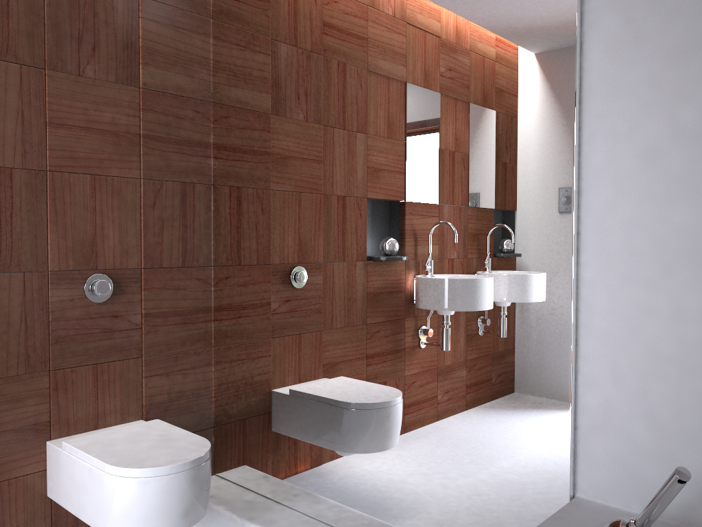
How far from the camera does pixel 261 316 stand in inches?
85.9

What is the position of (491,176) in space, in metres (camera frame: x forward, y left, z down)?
(1.54, -0.36, -0.22)

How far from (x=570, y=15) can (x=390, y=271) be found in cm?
80

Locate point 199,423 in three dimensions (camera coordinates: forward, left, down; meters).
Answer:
(2.35, 0.59, 0.62)

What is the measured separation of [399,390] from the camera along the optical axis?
176 centimetres

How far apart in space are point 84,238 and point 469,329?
4.23 ft

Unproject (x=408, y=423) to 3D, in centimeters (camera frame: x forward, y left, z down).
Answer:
(174, -17, 46)

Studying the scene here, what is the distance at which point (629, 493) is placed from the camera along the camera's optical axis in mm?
1353

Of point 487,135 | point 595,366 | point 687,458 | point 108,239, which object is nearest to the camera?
point 687,458

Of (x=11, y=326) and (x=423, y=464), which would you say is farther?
(x=11, y=326)

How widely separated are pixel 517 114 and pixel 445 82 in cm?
24

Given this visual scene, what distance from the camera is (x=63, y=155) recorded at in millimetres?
1956

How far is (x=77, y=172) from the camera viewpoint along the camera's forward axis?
1991 millimetres

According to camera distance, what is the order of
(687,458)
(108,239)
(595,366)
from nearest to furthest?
(687,458), (595,366), (108,239)

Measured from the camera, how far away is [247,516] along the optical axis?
6.72 feet

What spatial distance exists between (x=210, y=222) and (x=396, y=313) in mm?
956

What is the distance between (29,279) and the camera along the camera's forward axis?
1.89 metres

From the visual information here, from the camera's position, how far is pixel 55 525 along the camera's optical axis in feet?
6.46

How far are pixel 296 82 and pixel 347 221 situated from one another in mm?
521

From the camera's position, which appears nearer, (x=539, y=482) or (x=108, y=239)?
(x=539, y=482)

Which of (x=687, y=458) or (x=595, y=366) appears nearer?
(x=687, y=458)

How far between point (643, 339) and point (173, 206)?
1.63 metres

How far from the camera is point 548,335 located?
1450mm
